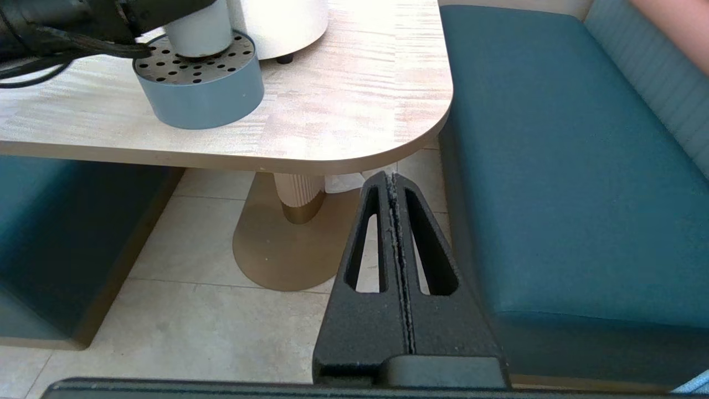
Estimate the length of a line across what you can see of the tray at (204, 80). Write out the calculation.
Actual size ≈ 11.4 cm
Endpoints: (140, 84), (261, 77)
Size in pixels = √((261 - 140)² + (84 - 77)²) = 121 px
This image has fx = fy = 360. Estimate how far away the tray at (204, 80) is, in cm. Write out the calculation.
Depth = focal length × actual size / size in pixels = 360 × 11.4 / 121 = 33.9 cm
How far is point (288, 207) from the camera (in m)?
1.146
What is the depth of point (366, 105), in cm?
39.2
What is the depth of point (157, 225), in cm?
119.1
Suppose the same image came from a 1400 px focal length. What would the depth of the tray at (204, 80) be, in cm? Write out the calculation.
Depth = focal length × actual size / size in pixels = 1400 × 11.4 / 121 = 131.9 cm
